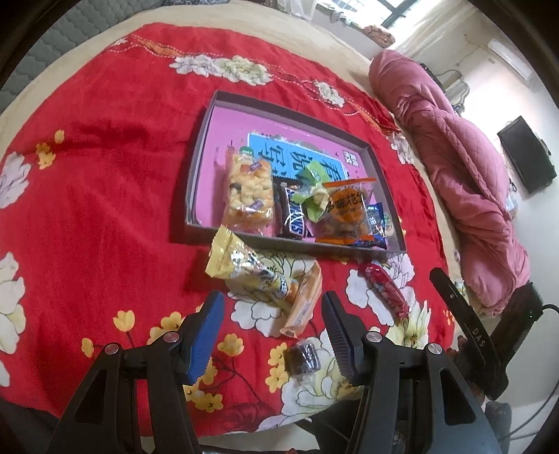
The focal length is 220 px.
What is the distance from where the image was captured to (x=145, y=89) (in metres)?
0.223

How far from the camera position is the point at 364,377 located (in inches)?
2.47

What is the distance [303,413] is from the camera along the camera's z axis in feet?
0.570

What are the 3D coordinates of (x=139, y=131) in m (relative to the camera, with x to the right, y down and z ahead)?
(-0.161, -0.129, 0.197)

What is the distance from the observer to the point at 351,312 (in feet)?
0.788

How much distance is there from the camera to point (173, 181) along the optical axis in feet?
0.669

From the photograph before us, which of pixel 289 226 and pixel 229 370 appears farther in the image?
pixel 289 226

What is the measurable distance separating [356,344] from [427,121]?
86.6 cm

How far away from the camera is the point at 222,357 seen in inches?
6.23

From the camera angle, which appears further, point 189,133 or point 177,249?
point 189,133

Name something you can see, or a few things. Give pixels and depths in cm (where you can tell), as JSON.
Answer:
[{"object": "yellow pack", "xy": [245, 276], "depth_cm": 16.8}, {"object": "orange pack", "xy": [304, 304], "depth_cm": 19.3}, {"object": "red pack", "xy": [384, 290], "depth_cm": 26.1}, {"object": "red floral cloth", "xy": [105, 174], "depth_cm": 17.0}, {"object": "shallow grey box", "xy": [196, 167]}, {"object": "small dark candy", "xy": [303, 357], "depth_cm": 17.7}]

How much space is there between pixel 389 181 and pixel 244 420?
455 mm

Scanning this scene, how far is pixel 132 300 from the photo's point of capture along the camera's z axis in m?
0.143

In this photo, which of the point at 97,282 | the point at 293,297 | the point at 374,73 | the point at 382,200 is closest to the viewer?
the point at 97,282

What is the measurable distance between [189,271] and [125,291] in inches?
2.41

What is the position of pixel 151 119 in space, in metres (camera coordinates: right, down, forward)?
(-0.155, -0.150, 0.208)

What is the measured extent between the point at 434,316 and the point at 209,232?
0.412 m

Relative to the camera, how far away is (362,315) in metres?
0.244
